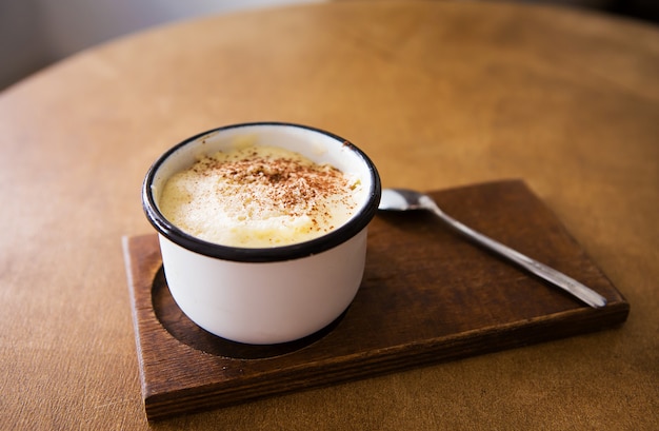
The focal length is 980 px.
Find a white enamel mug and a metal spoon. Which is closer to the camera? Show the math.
White enamel mug: pixel (264, 272), depth ≈ 34.3 cm
Metal spoon: pixel (498, 248), depth ≈ 42.1 cm
Comparison: 34.3 < 42.1
Answer: white enamel mug
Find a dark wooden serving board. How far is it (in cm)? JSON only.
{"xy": [385, 311], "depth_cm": 39.0}
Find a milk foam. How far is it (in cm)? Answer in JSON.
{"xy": [260, 198], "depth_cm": 37.6}
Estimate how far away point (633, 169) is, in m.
0.509
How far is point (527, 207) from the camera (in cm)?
45.7
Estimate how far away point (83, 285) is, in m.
0.421
